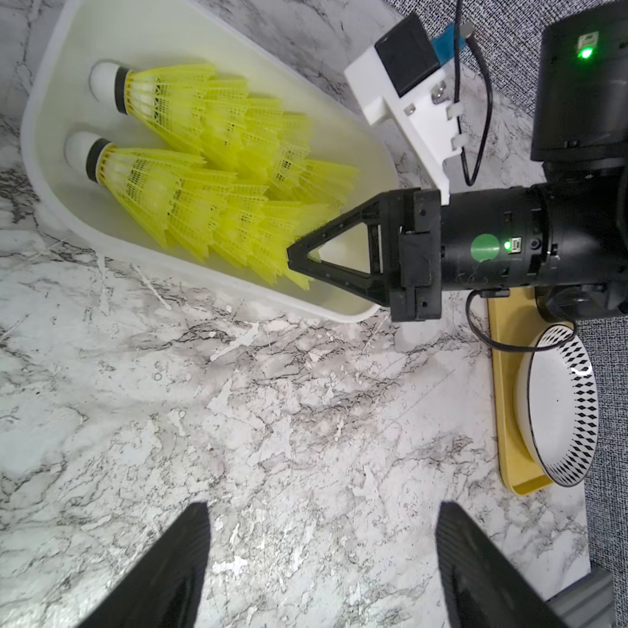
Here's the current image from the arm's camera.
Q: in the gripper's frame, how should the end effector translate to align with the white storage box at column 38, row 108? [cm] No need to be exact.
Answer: Left 14 cm, then up 10 cm.
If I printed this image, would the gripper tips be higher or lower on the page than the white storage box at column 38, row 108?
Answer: Lower.
